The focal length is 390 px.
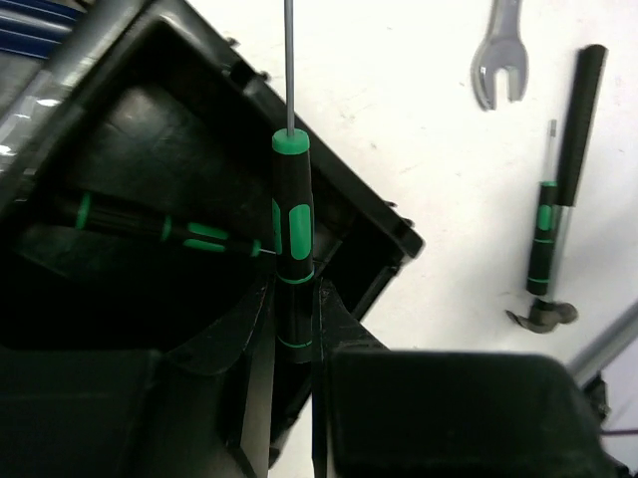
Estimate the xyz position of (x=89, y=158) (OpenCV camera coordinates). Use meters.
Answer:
(-0.100, -0.038, 0.174)

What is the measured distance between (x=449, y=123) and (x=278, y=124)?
0.177 m

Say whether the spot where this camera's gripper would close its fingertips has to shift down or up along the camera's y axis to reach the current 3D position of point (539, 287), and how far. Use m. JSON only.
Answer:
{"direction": "down", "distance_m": 0.022}

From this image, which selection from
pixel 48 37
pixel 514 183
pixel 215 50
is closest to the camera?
pixel 215 50

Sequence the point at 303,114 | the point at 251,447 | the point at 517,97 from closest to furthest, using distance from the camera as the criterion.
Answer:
the point at 251,447 < the point at 303,114 < the point at 517,97

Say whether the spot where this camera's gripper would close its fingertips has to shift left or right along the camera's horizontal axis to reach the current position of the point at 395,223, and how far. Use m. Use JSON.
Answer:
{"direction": "right", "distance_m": 0.041}

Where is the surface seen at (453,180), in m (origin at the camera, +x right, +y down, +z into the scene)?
(0.102, -0.045, 0.281)

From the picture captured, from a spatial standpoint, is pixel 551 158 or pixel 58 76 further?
pixel 551 158

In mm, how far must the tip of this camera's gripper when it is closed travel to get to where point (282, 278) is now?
20

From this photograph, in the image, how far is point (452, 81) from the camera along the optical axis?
26.0 centimetres

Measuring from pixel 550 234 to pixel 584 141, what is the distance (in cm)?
8.0

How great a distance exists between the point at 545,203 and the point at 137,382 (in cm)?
36.3

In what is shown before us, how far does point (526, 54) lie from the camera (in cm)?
28.1

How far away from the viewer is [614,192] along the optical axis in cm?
38.4

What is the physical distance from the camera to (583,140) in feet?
1.048

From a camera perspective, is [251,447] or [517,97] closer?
[251,447]

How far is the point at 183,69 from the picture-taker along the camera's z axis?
0.433 ft

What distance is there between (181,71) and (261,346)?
3.98 inches

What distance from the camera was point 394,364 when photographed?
33mm

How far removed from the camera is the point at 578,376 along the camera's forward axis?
16.79 inches

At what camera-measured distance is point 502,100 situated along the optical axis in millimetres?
285

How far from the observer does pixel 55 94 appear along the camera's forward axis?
9.6 cm

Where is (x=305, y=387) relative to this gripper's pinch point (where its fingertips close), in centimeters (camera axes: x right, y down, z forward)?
(0.2, 6.0, 5.7)

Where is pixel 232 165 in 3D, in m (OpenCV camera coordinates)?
(-0.041, -0.040, 0.203)

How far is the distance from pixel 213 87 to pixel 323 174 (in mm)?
48

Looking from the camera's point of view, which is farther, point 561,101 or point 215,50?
point 561,101

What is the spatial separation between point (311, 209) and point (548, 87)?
11.20 inches
